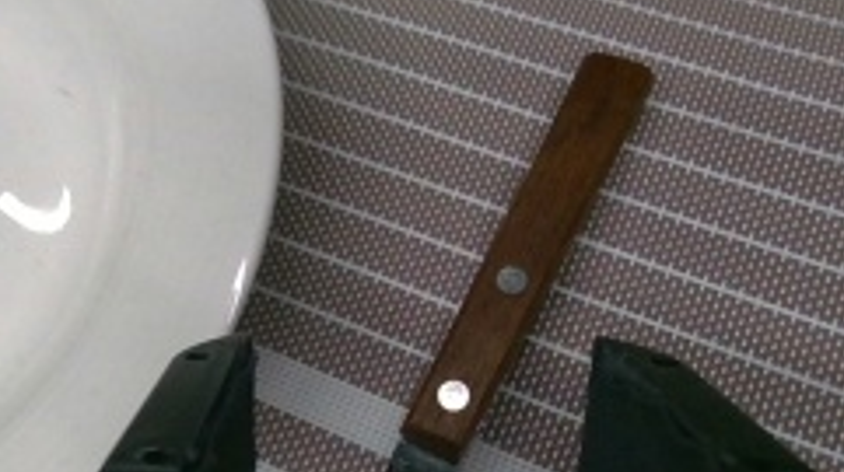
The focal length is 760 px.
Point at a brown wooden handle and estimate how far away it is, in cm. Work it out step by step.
Pixel: (590, 127)
Opposite edges: (494, 238), (560, 270)
Span in the image = √((560 - 494)² + (270 - 238)²) = 73 px
Actual span ≈ 1.5 cm
Depth = focal length · actual span / span in the image = 760 · 1.5 / 73 = 15.6 cm
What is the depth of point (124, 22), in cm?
16.7
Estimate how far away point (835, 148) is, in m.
0.17
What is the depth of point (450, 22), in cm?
18.9
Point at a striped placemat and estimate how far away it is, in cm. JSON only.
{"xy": [807, 249], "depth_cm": 16.2}
